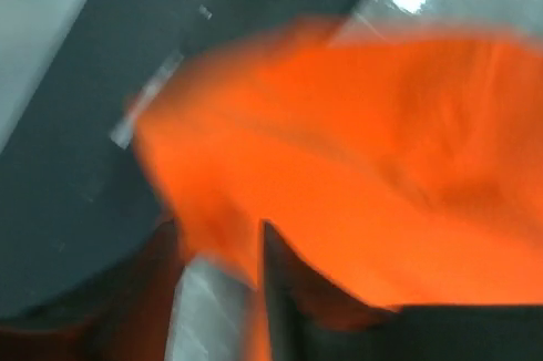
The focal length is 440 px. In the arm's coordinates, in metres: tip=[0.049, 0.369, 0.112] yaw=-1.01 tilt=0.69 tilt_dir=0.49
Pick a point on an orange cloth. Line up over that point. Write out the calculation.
Orange cloth: at (411, 158)
Where the gripper would land: (217, 184)
Error right in the image ≈ 0.104 m
Error up in the image ≈ 0.013 m
Image right, in the arm's axes = (cos(yaw), sin(yaw)) = (cos(-1.01), sin(-1.01)) = (0.532, -0.847)
Image up, in the arm's axes = (-sin(yaw), cos(yaw)) = (0.847, 0.532)
Move = error right × image right + error up × image up = 0.104 × (0.532, -0.847) + 0.013 × (0.847, 0.532) = (0.066, -0.081) m
Goal = tip + move = (0.049, 0.369) + (0.066, -0.081) = (0.115, 0.288) m
Length of the move = √(0.066² + (-0.081)²) = 0.104 m
Lined up already (within 0.02 m)? 0.104 ≥ 0.02, so no
